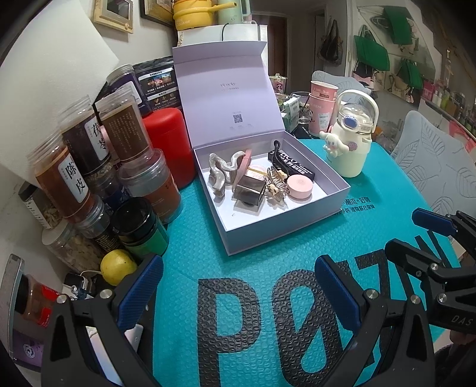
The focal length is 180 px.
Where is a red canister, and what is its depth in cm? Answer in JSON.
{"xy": [170, 143], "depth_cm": 28.9}
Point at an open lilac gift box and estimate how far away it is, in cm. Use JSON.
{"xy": [286, 229], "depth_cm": 26.3}
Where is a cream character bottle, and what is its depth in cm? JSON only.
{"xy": [351, 140], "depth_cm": 29.4}
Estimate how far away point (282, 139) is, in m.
0.417
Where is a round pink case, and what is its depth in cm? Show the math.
Pixel: (299, 186)
Endpoints: (286, 184), (312, 190)
Apparent size = √((312 - 286)² + (190 - 184)²) = 27 px
Real size ≈ 4.8 cm
Distance from the camera = focal length · real size / apparent size = 180 · 4.8 / 27 = 32.0 cm
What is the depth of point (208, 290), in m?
0.219
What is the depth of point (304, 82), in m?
2.669
